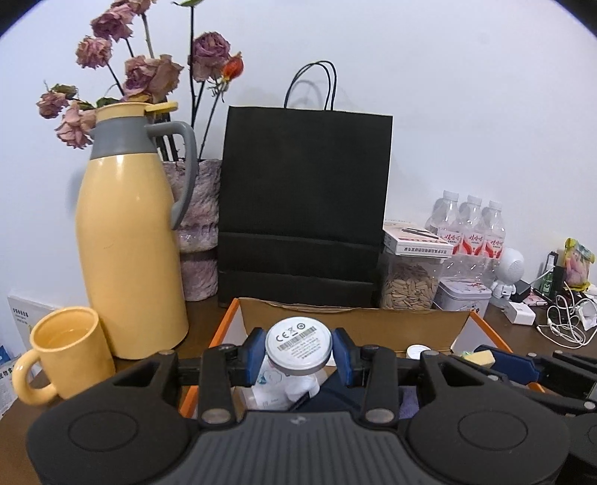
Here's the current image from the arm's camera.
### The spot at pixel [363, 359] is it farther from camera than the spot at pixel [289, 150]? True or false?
False.

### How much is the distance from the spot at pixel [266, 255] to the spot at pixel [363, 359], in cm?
33.3 centimetres.

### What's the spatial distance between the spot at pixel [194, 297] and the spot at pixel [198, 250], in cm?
9.1 centimetres.

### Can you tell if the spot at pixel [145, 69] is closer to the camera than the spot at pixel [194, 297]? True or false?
True.

